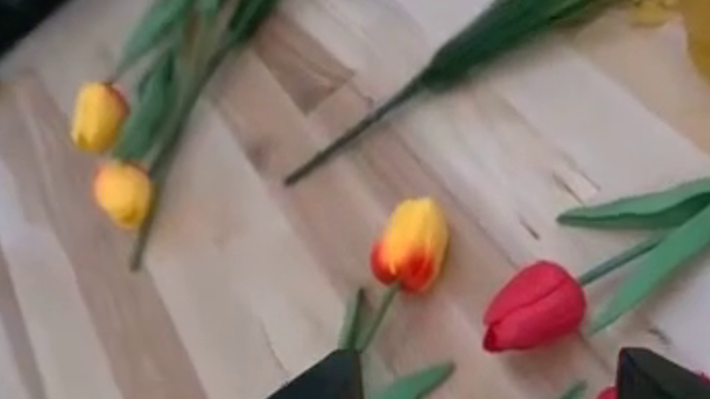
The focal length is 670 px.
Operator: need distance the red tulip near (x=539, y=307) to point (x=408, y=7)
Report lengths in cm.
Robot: About 23.0 centimeters
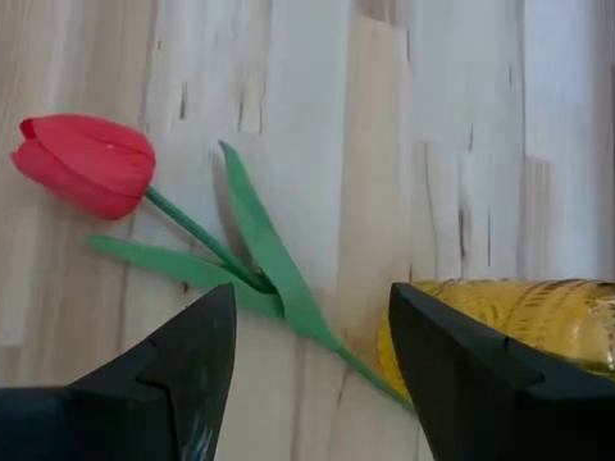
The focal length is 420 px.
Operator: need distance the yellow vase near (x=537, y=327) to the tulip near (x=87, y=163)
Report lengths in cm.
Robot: About 16.3 centimeters
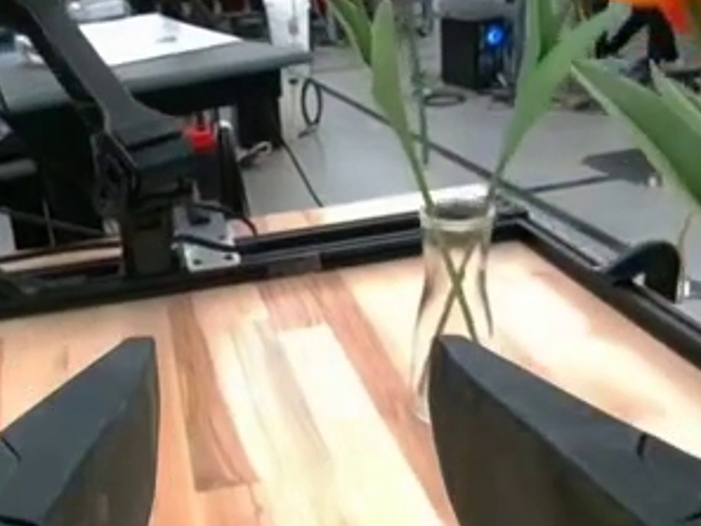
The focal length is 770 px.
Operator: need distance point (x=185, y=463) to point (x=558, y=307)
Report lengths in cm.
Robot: About 34.6 centimeters
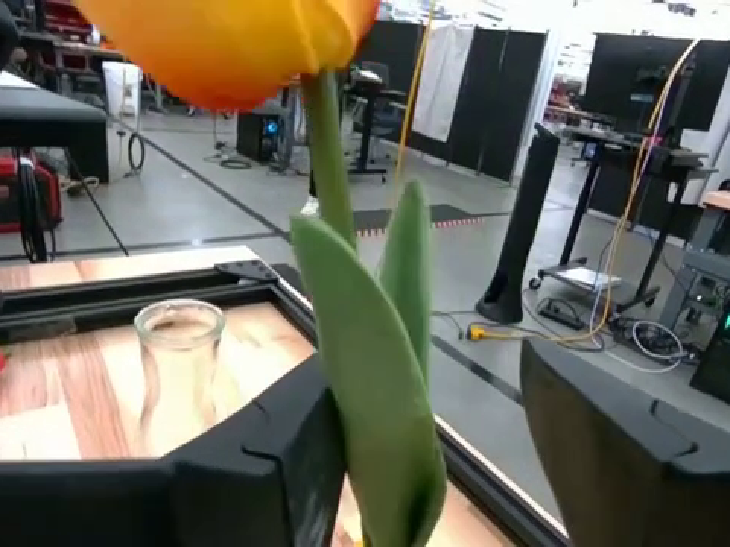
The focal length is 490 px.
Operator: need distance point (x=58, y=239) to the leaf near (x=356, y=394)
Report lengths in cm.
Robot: About 328.9 centimeters
